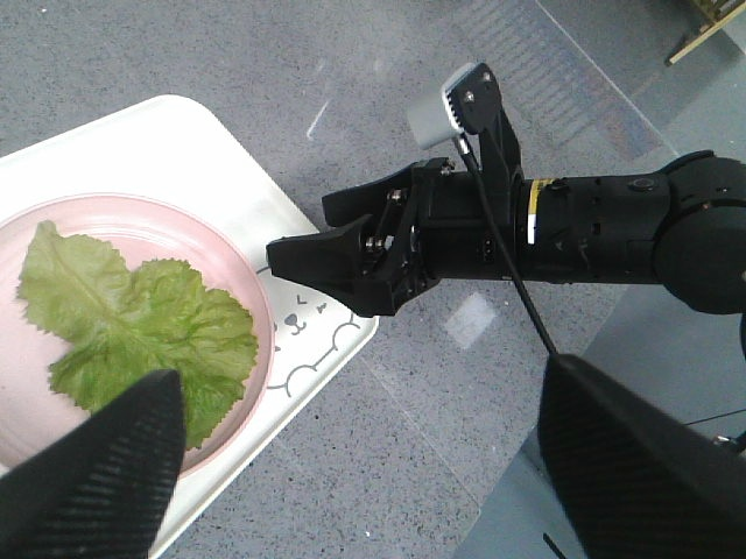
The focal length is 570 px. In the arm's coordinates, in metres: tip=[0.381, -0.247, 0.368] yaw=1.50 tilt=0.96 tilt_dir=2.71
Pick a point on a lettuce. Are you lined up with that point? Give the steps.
Lettuce: at (128, 323)
Spot straight below the gripper: (132, 505)
Offset right in the image ≈ -0.023 m
Offset up in the image ≈ 0.104 m
Image right, in the arm's axes = (cos(yaw), sin(yaw)) = (cos(1.50), sin(1.50)) = (0.071, 0.997)
Image up, in the arm's axes = (-sin(yaw), cos(yaw)) = (-0.997, 0.071)
Move = offset right × image right + offset up × image up = -0.023 × (0.071, 0.997) + 0.104 × (-0.997, 0.071) = (-0.105, -0.016) m
Goal = tip + move = (0.381, -0.247) + (-0.105, -0.016) = (0.276, -0.263) m
Distance to move = √((-0.105)² + (-0.016)²) = 0.106 m
Lined up (within 0.02 m)? 0.106 ≥ 0.02, so no
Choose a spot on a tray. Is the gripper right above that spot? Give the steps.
Tray: at (164, 150)
Spot straight below the gripper: (132, 505)
Offset right in the image ≈ -0.021 m (measured in the arm's xy plane; from this camera angle, the point appears right of the landing spot)
Offset up in the image ≈ 0.257 m
Image right, in the arm's axes = (cos(yaw), sin(yaw)) = (cos(1.50), sin(1.50)) = (0.071, 0.997)
Image up, in the arm's axes = (-sin(yaw), cos(yaw)) = (-0.997, 0.071)
Move = offset right × image right + offset up × image up = -0.021 × (0.071, 0.997) + 0.257 × (-0.997, 0.071) = (-0.258, -0.003) m
Goal = tip + move = (0.381, -0.247) + (-0.258, -0.003) = (0.123, -0.250) m
Distance to move = √((-0.258)² + (-0.003)²) = 0.258 m
Lined up (within 0.02 m)? 0.258 ≥ 0.02, so no
